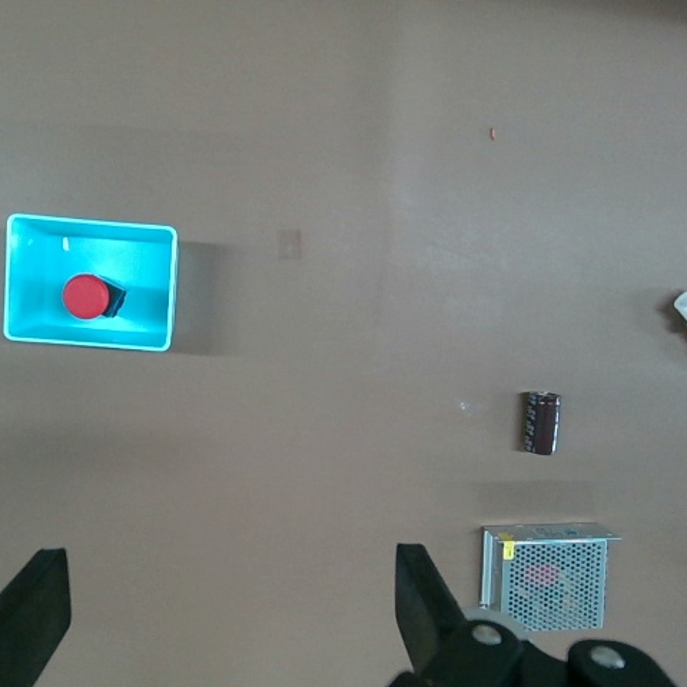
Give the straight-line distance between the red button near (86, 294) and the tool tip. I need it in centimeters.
35.3 cm.

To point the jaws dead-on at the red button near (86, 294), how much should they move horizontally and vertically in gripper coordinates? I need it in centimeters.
Left 14.6 cm, then up 8.2 cm.

